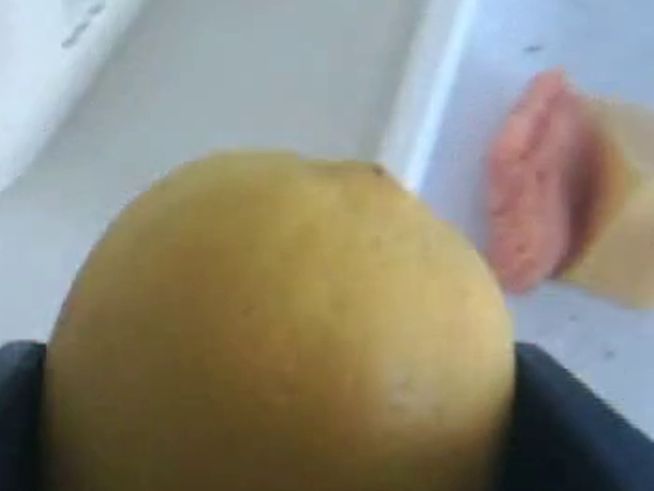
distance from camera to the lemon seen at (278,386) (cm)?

9.0

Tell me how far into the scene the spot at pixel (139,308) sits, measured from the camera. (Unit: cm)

9.4

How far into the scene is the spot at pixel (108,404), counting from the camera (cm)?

9.4

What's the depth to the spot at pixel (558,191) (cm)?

29.0

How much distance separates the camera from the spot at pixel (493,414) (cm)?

10.2

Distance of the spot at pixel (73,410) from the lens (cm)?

9.8

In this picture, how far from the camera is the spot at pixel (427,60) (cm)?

26.7

